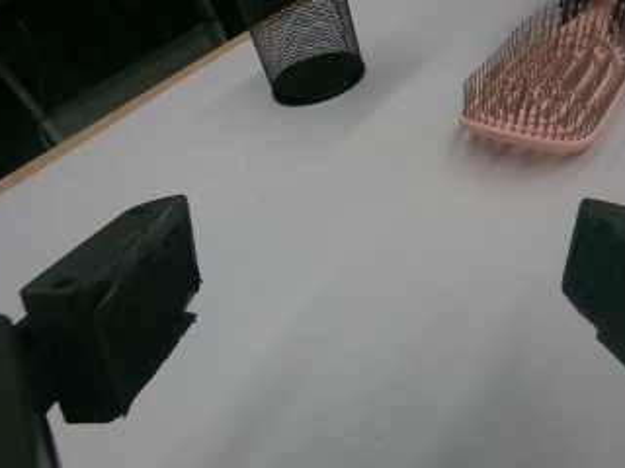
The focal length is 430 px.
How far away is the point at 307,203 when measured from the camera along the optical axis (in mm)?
252

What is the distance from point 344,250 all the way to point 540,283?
0.301 feet

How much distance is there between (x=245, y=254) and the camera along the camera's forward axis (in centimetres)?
23.6

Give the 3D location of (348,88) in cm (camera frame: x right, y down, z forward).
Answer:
(3.0, -11.8, 34.3)

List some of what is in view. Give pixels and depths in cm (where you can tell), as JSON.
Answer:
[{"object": "black mesh pen cup", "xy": [309, 49]}, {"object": "white bench", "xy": [348, 254], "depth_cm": 21.1}, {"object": "pink hairbrush", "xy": [553, 88], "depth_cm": 23.1}]

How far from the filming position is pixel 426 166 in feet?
0.798

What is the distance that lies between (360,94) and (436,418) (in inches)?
10.27

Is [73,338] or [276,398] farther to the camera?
[276,398]

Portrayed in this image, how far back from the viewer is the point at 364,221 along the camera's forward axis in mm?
225

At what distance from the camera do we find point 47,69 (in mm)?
1535

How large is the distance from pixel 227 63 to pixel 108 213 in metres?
0.252

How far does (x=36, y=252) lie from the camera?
0.999 ft

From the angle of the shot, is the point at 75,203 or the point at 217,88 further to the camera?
the point at 217,88

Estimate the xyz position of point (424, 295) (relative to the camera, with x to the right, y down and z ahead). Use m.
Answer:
(0.049, 0.027, 0.179)

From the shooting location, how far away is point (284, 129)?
1.080 feet

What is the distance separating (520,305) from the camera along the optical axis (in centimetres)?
16.2

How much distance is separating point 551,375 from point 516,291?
38 millimetres

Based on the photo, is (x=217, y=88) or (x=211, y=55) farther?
(x=211, y=55)
